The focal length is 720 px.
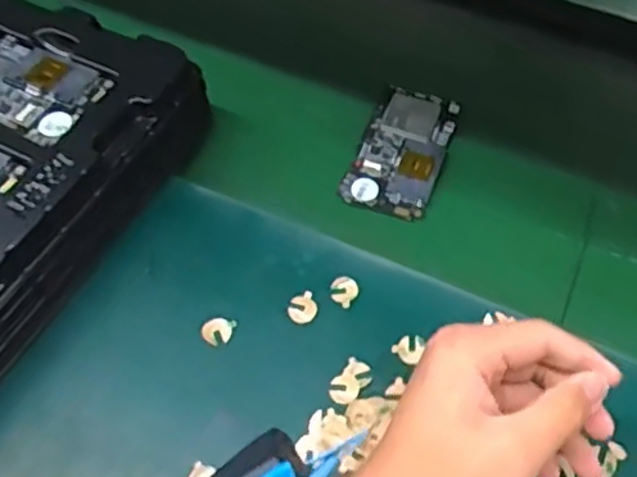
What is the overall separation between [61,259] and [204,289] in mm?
84

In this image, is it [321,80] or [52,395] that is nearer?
[52,395]

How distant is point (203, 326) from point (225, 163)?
66.3 cm

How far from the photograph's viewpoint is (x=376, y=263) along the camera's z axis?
47.4 centimetres

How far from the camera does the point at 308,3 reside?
104.7 centimetres

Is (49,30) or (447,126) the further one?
(447,126)

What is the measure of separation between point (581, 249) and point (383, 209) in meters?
0.14

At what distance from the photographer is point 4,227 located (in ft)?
1.35

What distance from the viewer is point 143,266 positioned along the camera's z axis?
0.46 metres

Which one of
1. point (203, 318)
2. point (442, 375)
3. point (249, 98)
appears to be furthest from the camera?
point (249, 98)

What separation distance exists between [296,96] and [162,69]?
2.233 feet

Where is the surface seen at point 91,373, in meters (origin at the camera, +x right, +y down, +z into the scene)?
(-0.125, 0.074, 0.432)

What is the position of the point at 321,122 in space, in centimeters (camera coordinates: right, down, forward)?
(0.6, -19.2, 117.2)

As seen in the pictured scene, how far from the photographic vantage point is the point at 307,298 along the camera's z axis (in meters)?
0.47

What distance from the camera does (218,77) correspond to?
1.03 meters

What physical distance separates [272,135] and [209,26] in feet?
0.69

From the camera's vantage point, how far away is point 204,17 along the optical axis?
3.197 feet

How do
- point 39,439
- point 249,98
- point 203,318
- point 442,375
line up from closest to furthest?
point 442,375, point 39,439, point 203,318, point 249,98

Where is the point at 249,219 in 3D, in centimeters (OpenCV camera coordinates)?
(-4.4, -1.3, 47.7)

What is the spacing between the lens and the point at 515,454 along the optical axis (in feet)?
1.02

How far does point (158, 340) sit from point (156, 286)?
0.03m

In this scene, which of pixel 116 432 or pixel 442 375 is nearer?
pixel 442 375

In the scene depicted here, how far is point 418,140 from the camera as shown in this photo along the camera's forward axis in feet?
1.77
